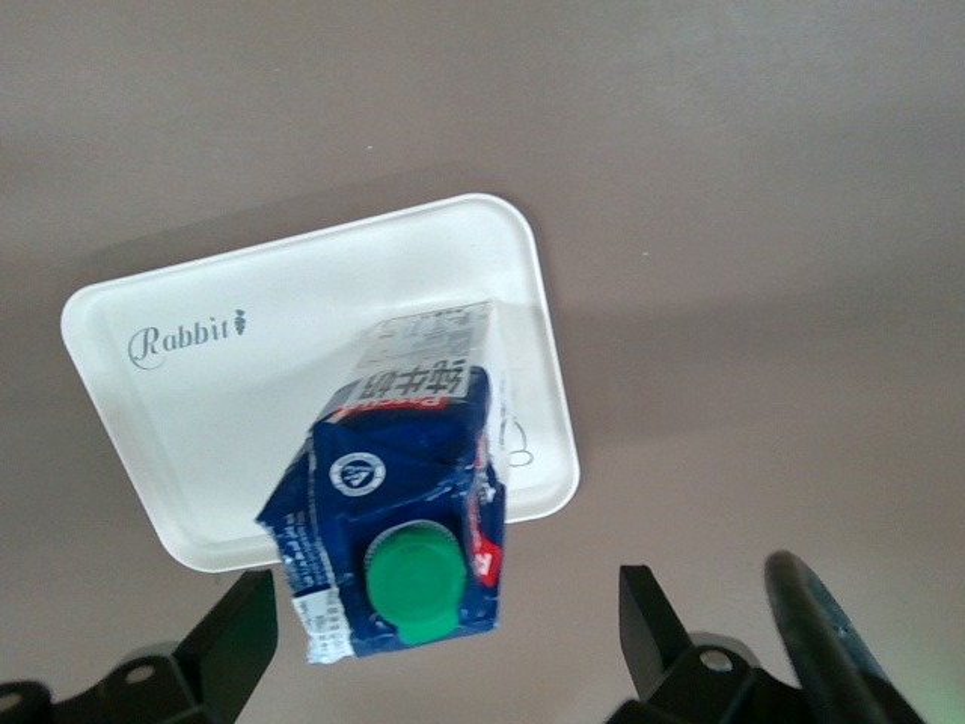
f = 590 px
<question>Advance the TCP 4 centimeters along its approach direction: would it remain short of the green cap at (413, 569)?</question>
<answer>nope</answer>
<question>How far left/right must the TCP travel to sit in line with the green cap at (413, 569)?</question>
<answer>Around 0.012 meters to the left.</answer>
